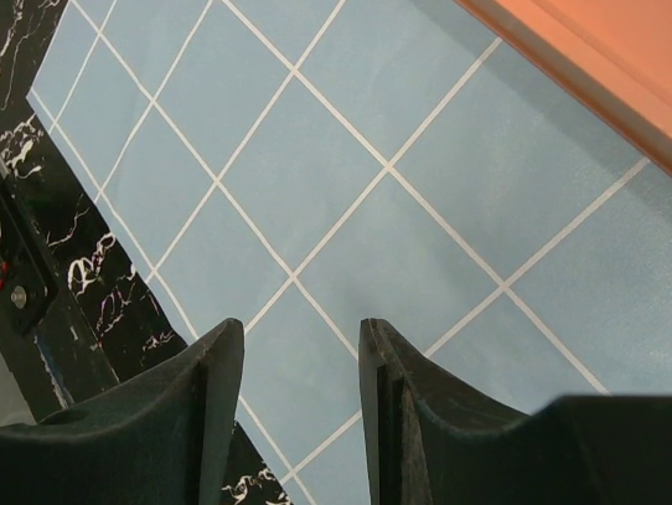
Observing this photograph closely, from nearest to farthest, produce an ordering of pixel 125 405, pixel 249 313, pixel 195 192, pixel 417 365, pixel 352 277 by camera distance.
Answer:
pixel 125 405, pixel 417 365, pixel 352 277, pixel 249 313, pixel 195 192

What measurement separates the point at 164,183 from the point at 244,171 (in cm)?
7.0

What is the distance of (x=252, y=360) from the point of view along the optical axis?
0.962 ft

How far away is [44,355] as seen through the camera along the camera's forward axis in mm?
409

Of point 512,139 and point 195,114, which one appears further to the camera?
point 195,114

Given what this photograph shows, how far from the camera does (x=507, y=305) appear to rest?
0.219 metres

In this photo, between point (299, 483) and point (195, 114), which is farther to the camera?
point (195, 114)

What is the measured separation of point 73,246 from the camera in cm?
38.2

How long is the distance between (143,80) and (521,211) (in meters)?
0.266

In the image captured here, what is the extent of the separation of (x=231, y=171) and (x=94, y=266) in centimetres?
15.3

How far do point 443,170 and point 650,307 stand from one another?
10.3cm

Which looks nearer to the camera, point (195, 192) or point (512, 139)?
point (512, 139)

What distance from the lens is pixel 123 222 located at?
35.0 centimetres

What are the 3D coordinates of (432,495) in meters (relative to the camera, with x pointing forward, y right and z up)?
(0.066, 0.013, -0.033)

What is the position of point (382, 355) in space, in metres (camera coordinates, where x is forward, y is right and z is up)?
(0.109, 0.010, -0.023)

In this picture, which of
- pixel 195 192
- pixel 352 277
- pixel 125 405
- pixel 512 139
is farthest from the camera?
pixel 195 192

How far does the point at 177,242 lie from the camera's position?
1.057 feet

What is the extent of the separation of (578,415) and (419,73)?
22.6 cm

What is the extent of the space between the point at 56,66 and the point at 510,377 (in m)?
0.402

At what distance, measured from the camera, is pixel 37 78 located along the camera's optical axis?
1.315 feet

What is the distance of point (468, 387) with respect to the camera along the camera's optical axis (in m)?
0.089

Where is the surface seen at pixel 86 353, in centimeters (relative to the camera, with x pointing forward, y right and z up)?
(37.8, -19.8, -8.0)

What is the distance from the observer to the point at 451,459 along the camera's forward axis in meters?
0.056
